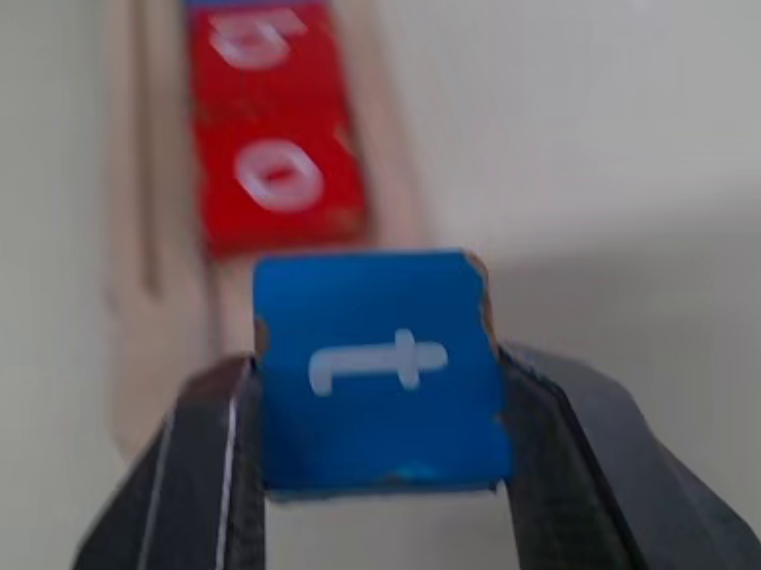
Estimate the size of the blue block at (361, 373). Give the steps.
True size ≈ 2.9 cm
Edge pixels: (262, 379), (499, 365)
Size in the image = √((499 - 262)² + (379 - 365)²) = 237 px
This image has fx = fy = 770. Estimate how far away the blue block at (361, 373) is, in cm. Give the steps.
Depth = focal length × true size / size in the image = 770 × 2.9 / 237 = 9.4 cm
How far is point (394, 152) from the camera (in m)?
0.159
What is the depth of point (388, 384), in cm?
9.4
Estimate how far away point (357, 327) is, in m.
0.097
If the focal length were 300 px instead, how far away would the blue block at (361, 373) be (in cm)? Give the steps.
Depth = focal length × true size / size in the image = 300 × 2.9 / 237 = 3.7 cm
